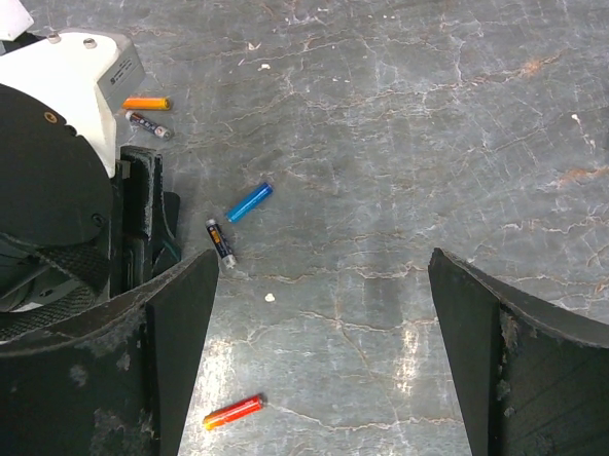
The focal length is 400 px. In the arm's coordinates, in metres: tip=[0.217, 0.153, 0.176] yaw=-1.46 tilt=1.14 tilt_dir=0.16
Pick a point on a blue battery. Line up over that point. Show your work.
Blue battery: at (263, 189)
Spot straight below the gripper: (344, 288)
Error right in the image ≈ -0.062 m
Error up in the image ≈ 0.078 m
Image right, in the arm's axes = (cos(yaw), sin(yaw)) = (cos(-1.46), sin(-1.46)) = (0.111, -0.994)
Image up, in the arm's axes = (-sin(yaw), cos(yaw)) = (0.994, 0.111)
Move = error right × image right + error up × image up = -0.062 × (0.111, -0.994) + 0.078 × (0.994, 0.111) = (0.071, 0.070) m
New position = tip + move = (0.217, 0.153) + (0.071, 0.070) = (0.288, 0.223) m
Length of the move = √(0.071² + 0.070²) = 0.100 m
Lined up before the move (within 0.02 m)? 0.100 ≥ 0.02, so no
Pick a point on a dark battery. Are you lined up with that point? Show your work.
Dark battery: at (213, 229)
Spot straight below the gripper: (344, 288)
Error right in the image ≈ -0.101 m
Error up in the image ≈ 0.047 m
Image right, in the arm's axes = (cos(yaw), sin(yaw)) = (cos(-1.46), sin(-1.46)) = (0.111, -0.994)
Image up, in the arm's axes = (-sin(yaw), cos(yaw)) = (0.994, 0.111)
Move = error right × image right + error up × image up = -0.101 × (0.111, -0.994) + 0.047 × (0.994, 0.111) = (0.036, 0.106) m
New position = tip + move = (0.217, 0.153) + (0.036, 0.106) = (0.253, 0.259) m
Length of the move = √(0.036² + 0.106²) = 0.112 m
Lined up (within 0.02 m)? 0.112 ≥ 0.02, so no
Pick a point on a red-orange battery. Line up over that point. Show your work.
Red-orange battery: at (224, 415)
Spot straight below the gripper: (344, 288)
Error right in the image ≈ -0.086 m
Error up in the image ≈ -0.089 m
Image right, in the arm's axes = (cos(yaw), sin(yaw)) = (cos(-1.46), sin(-1.46)) = (0.111, -0.994)
Image up, in the arm's axes = (-sin(yaw), cos(yaw)) = (0.994, 0.111)
Move = error right × image right + error up × image up = -0.086 × (0.111, -0.994) + (-0.089) × (0.994, 0.111) = (-0.098, 0.076) m
New position = tip + move = (0.217, 0.153) + (-0.098, 0.076) = (0.119, 0.229) m
Length of the move = √((-0.098)² + 0.076²) = 0.124 m
Lined up before the move (within 0.02 m)? 0.124 ≥ 0.02, so no
